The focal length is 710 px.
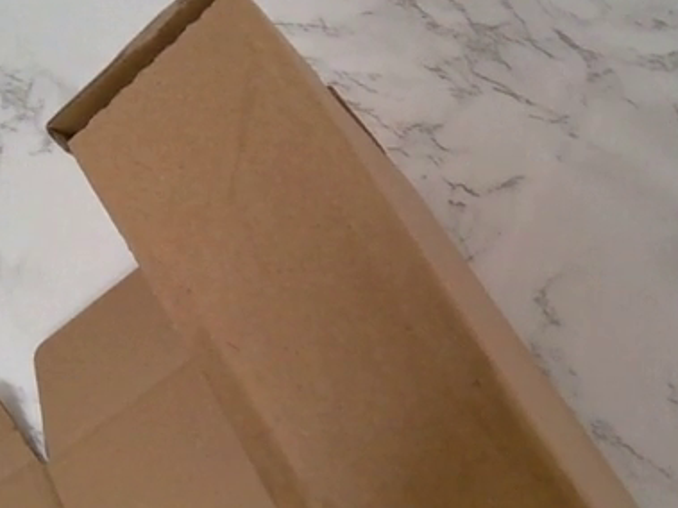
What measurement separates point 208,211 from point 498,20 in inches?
8.01

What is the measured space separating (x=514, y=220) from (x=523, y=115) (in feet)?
0.139

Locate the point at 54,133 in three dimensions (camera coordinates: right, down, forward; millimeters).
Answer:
(-60, -26, 149)

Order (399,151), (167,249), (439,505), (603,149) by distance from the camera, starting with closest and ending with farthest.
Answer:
1. (439,505)
2. (167,249)
3. (603,149)
4. (399,151)

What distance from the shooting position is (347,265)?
0.420ft

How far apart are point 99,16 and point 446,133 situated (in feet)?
0.619

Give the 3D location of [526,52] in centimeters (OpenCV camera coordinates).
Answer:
(7.4, -7.9, 29.2)

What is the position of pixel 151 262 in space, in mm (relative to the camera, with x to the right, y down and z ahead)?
(-38, 2, 140)

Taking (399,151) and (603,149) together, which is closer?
(603,149)

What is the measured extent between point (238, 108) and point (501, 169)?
0.169 metres

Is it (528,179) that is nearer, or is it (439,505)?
(439,505)

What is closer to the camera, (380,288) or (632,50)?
(380,288)

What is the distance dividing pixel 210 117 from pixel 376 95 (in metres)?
0.176

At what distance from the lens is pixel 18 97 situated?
0.363 m

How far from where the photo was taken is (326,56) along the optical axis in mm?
317

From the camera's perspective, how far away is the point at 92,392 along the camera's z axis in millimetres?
313

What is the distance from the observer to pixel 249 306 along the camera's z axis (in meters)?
0.133

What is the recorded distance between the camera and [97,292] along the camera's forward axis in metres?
0.325

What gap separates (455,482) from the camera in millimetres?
118

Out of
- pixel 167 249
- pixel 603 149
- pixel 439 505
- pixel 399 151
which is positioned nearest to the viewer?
pixel 439 505

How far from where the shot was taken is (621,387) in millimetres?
255

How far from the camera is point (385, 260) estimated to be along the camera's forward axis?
0.414ft

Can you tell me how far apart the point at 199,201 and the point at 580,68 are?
19.9 centimetres
